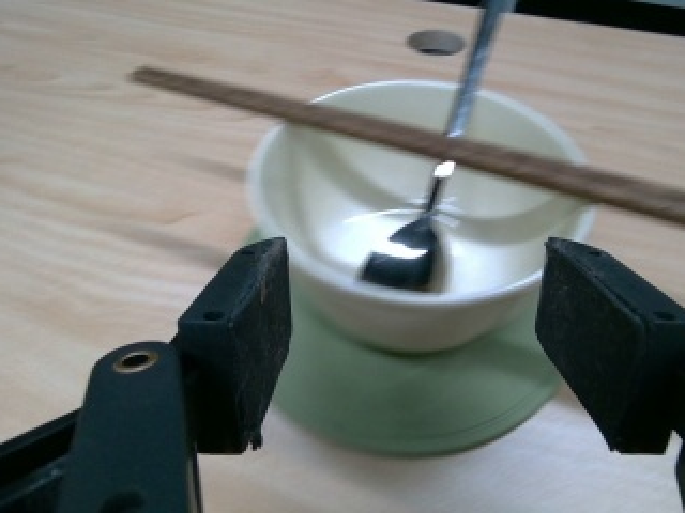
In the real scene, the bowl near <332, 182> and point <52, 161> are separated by 0.190 m, point to point.
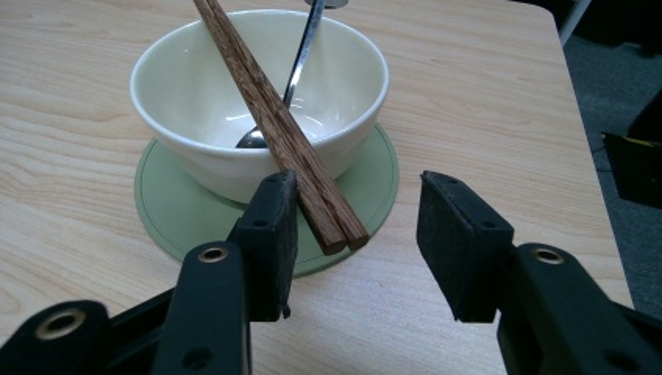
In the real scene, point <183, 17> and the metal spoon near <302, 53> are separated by 0.219 m, point to point.
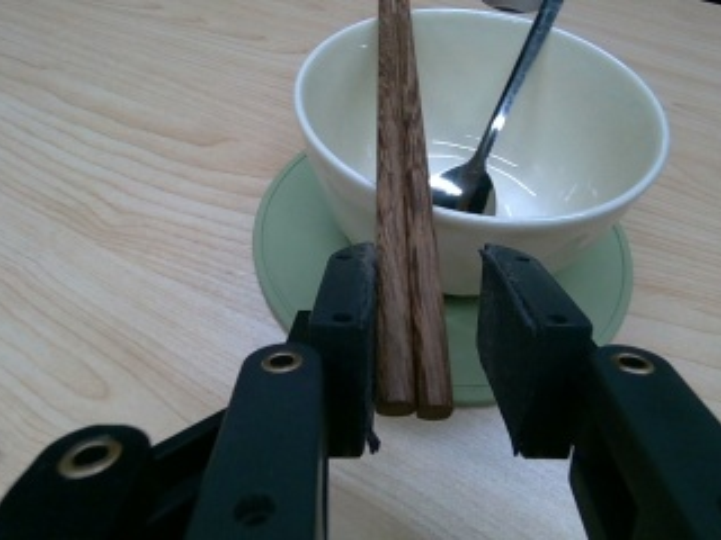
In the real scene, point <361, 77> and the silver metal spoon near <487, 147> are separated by 0.057 m, point to point.
